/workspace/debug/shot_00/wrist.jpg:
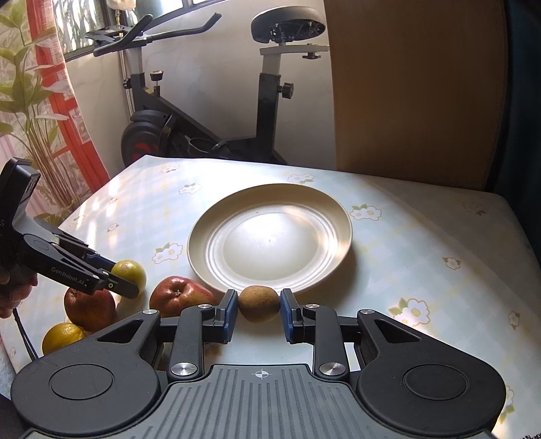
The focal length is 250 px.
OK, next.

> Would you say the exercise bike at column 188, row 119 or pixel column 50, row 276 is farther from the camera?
the exercise bike at column 188, row 119
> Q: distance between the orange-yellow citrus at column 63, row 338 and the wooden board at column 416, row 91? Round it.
approximately 57 cm
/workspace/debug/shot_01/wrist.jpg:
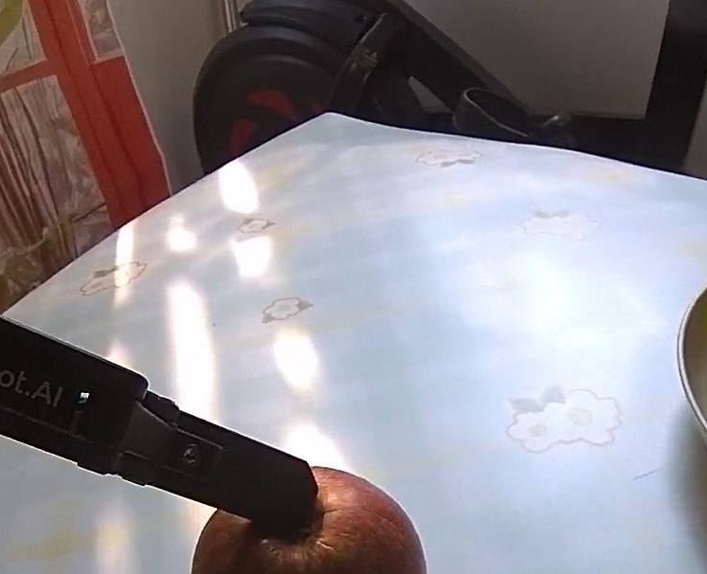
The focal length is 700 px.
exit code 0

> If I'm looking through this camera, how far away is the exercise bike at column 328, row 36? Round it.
approximately 96 cm
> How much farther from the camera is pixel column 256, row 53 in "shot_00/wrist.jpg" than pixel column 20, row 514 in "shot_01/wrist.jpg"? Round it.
56 cm
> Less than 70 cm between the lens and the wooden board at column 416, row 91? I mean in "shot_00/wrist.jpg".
yep
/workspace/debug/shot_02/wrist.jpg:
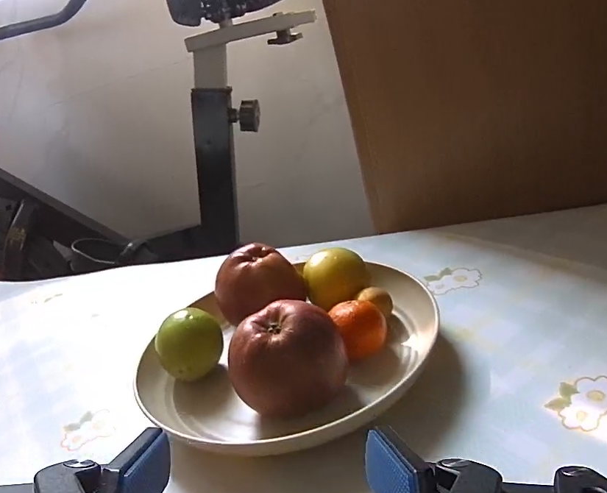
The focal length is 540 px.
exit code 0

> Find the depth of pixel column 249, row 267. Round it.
approximately 37 cm
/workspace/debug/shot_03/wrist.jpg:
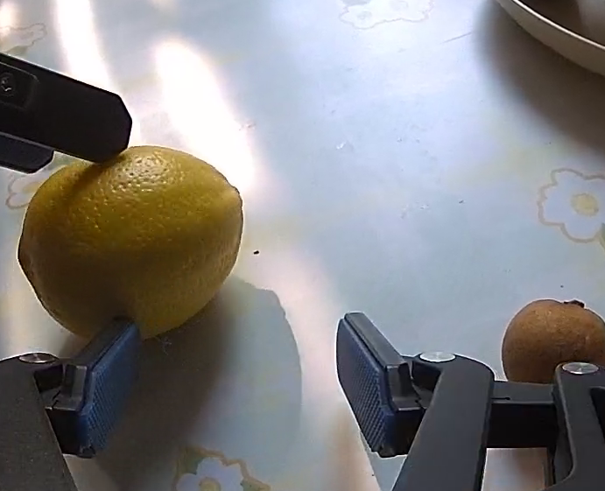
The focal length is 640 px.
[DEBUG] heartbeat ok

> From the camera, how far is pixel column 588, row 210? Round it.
approximately 20 cm
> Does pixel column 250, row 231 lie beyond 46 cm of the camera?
nope
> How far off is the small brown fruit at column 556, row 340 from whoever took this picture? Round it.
approximately 15 cm
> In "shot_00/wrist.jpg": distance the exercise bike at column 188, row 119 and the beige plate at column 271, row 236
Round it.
approximately 77 cm
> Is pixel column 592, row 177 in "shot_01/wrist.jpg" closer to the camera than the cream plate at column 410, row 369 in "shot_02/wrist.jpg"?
nope
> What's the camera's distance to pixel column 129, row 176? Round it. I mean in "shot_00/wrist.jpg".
approximately 56 cm
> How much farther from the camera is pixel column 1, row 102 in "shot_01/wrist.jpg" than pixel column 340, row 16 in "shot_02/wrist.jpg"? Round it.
25 cm
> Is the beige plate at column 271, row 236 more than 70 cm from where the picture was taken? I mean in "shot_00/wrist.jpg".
nope
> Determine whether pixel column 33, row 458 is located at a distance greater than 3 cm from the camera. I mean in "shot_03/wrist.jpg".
yep
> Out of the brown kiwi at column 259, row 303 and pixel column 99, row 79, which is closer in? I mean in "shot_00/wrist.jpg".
the brown kiwi at column 259, row 303
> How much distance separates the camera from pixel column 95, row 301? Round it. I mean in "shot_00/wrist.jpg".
approximately 23 cm
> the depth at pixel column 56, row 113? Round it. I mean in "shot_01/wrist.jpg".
approximately 78 cm
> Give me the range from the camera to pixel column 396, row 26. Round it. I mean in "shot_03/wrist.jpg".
approximately 28 cm
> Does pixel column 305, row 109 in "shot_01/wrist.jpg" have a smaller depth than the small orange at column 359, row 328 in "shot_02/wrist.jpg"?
nope
